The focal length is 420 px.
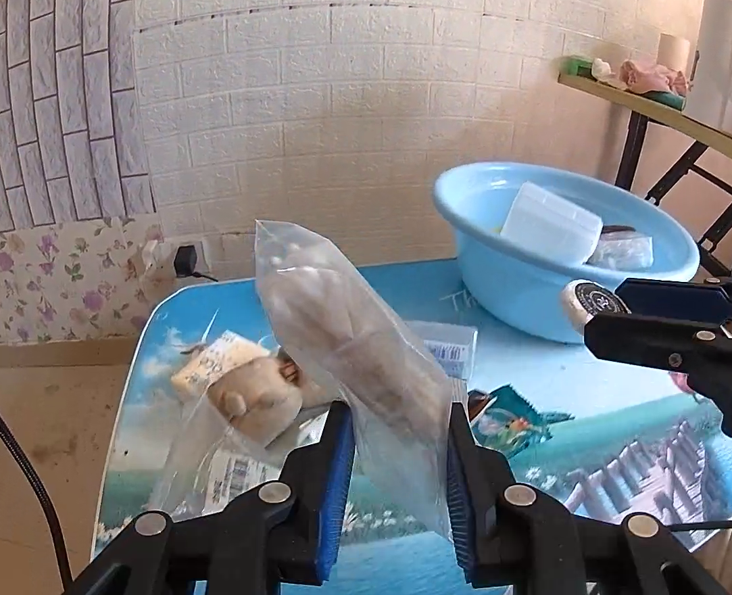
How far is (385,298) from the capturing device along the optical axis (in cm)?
38.2

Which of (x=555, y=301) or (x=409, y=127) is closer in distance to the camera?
(x=555, y=301)

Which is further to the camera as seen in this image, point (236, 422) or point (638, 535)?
point (236, 422)

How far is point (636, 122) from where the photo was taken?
699 millimetres

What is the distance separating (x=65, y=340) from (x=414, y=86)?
1143 millimetres

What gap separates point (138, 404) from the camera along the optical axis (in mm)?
272

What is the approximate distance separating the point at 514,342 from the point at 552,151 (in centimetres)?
71.7

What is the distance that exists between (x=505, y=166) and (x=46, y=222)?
3.290 ft

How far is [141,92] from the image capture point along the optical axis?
0.671 meters

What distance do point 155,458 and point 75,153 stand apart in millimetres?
809

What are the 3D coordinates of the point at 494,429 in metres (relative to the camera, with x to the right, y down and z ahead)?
(0.079, 0.082, 0.240)

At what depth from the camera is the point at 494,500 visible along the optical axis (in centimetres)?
7.5

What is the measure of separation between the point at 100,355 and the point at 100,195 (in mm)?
489

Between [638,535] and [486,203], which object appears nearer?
[638,535]

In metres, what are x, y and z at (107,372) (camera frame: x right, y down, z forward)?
(-0.749, 0.208, 1.014)

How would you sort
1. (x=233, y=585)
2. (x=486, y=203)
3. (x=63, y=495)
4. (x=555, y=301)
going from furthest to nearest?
(x=63, y=495), (x=486, y=203), (x=555, y=301), (x=233, y=585)

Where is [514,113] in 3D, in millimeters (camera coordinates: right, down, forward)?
(316, -400, 795)

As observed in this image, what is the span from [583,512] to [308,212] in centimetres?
79.4

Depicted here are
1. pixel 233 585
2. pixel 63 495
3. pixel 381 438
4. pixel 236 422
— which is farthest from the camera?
pixel 63 495

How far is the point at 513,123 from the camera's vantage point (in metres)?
0.808

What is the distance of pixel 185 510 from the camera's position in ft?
0.509

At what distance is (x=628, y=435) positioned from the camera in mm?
240

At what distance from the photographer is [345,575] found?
0.582 ft
